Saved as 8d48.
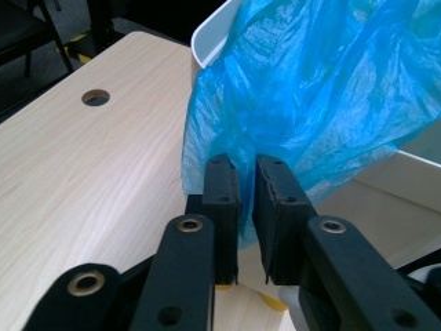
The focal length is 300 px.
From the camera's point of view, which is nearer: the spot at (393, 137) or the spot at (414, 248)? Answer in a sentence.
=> Between the spot at (414, 248) and the spot at (393, 137), the nearer to the camera turns out to be the spot at (393, 137).
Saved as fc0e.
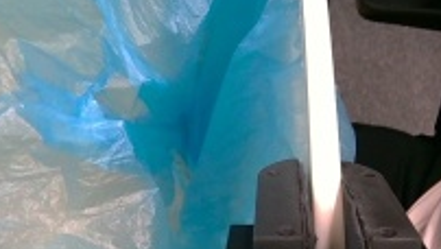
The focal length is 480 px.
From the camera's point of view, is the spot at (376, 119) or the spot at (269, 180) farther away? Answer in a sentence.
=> When the spot at (269, 180) and the spot at (376, 119) are compared by camera distance, the farther is the spot at (376, 119).
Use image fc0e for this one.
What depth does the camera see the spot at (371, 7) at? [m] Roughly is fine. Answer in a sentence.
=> The spot at (371, 7) has a depth from the camera of 0.45 metres.
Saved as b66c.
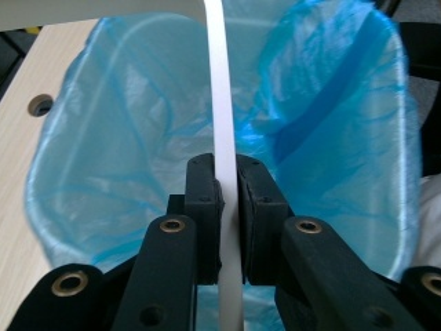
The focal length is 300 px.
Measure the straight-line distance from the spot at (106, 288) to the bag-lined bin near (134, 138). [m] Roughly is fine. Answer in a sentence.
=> distance from the spot at (106, 288) to the bag-lined bin near (134, 138) is roughly 0.16 metres
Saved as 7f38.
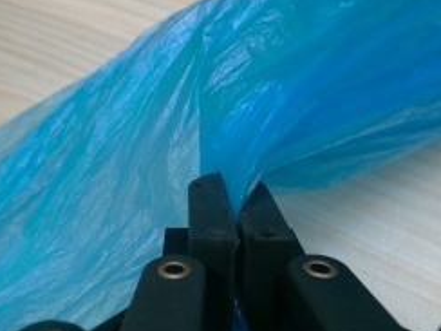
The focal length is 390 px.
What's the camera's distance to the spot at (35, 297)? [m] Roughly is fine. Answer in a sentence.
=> The depth of the spot at (35, 297) is 0.13 metres.
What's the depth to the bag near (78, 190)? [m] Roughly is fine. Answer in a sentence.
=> Relative to the camera, the bag near (78, 190) sits at a depth of 0.16 metres.
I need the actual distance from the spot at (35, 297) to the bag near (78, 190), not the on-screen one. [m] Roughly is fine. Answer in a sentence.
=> The distance separating the spot at (35, 297) and the bag near (78, 190) is roughly 0.05 metres.
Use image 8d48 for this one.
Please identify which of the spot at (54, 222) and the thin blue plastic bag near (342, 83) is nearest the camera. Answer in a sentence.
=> Of the spot at (54, 222) and the thin blue plastic bag near (342, 83), nearest the camera position is the thin blue plastic bag near (342, 83).
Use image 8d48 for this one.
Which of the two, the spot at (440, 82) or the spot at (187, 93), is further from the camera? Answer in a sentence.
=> Seen from the camera, of the spot at (440, 82) and the spot at (187, 93) the further one is the spot at (187, 93).
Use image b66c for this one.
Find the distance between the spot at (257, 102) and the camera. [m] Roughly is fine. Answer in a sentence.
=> The estimated depth of the spot at (257, 102) from the camera is 0.21 metres.
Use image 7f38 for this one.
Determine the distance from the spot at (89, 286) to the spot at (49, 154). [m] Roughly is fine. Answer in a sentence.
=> The actual distance between the spot at (89, 286) and the spot at (49, 154) is close to 0.07 metres.
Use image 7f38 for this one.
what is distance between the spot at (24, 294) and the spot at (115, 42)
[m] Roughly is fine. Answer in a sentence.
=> Measured in 3D, the distance from the spot at (24, 294) to the spot at (115, 42) is 0.15 metres.
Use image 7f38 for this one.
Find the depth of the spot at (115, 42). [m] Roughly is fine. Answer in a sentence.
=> The z-distance from the camera to the spot at (115, 42) is 0.23 metres.
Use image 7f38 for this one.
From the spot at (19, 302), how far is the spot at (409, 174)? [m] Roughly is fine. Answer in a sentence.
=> distance from the spot at (19, 302) to the spot at (409, 174) is roughly 0.17 metres
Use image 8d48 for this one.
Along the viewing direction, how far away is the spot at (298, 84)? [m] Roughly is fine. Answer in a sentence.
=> The spot at (298, 84) sits 0.13 metres from the camera.
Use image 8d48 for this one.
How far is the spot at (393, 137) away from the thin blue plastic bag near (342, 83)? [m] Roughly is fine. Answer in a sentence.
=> The thin blue plastic bag near (342, 83) lies at a distance from the spot at (393, 137) of about 0.03 metres.
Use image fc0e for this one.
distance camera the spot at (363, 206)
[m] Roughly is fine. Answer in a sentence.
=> By my estimate, the spot at (363, 206) is 0.09 metres from the camera.
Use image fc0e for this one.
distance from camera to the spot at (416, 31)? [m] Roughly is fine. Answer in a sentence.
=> The z-distance from the camera to the spot at (416, 31) is 1.32 metres.
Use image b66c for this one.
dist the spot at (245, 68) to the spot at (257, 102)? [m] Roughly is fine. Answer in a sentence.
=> In the real scene, the spot at (245, 68) and the spot at (257, 102) are separated by 0.03 metres, point to point.
